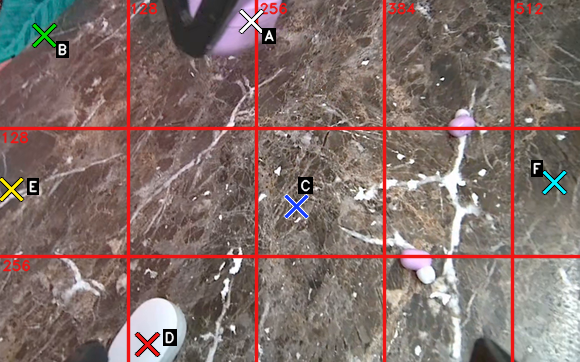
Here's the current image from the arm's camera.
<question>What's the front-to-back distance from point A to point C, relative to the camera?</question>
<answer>From the viewpoint, point C is farther than point A by approximately 6.4 inches.</answer>
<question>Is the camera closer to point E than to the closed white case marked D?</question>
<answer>no</answer>
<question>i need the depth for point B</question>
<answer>The distance from the camera to point B is 20.6 inches.</answer>
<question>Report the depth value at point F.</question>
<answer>Relative to the camera, point F sits at a depth of 11.7 inches.</answer>
